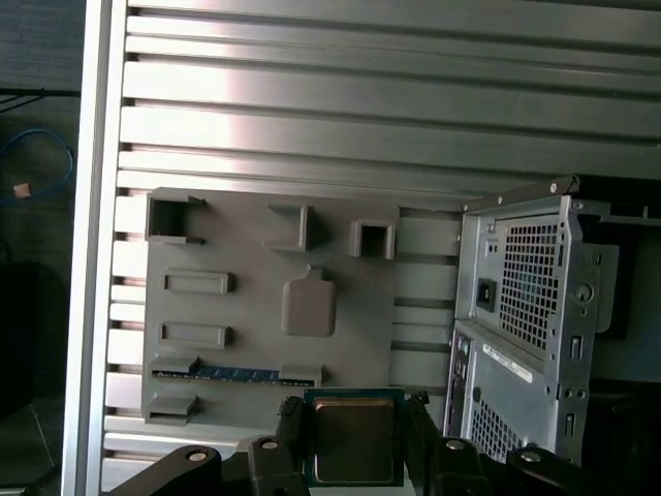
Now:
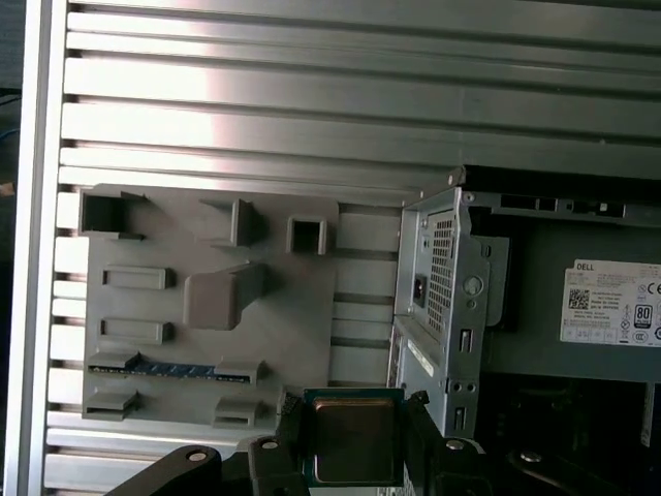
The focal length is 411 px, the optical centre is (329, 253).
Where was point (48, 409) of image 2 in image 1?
[105, 413]
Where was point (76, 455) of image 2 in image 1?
[136, 459]
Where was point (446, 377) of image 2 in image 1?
[557, 384]
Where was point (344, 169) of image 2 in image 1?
[403, 174]
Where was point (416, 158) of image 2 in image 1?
[475, 162]
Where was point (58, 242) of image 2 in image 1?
[115, 246]
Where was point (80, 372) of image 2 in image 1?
[138, 376]
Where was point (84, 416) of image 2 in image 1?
[147, 421]
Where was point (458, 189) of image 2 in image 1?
[566, 197]
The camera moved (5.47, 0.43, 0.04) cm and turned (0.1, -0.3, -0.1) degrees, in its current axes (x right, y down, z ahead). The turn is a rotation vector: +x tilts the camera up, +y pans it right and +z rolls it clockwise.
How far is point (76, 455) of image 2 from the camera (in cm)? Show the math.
Same point in image 1: (136, 459)
Lens distortion: small
With the camera's turn undone = (136, 459) rotated by (-0.1, 0.3, 0.1) degrees = (138, 459)
Shift in x = 138 - 76 = 62 px
Pixels from centre = 138 - 329 = -191 px
Depth = (focal length × move right - pixels from centre × move ahead) / shift = (411 × 5.47 - (-191) × 0.04) / 62 = (2248.17 - (-7.64)) / 62 = 2255.81 / 62 = 36.4 cm
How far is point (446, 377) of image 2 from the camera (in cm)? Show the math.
Same point in image 1: (557, 384)
Lens distortion: small
With the camera's turn undone = (557, 384) rotated by (-0.1, 0.3, 0.1) degrees = (560, 386)
Shift in x = 560 - 446 = 114 px
Pixels from centre = 560 - 329 = 231 px
Depth = (focal length × move right - pixels from centre × move ahead) / shift = (411 × 5.47 - 231 × 0.04) / 114 = (2248.17 - 9.24) / 114 = 2238.93 / 114 = 19.6 cm
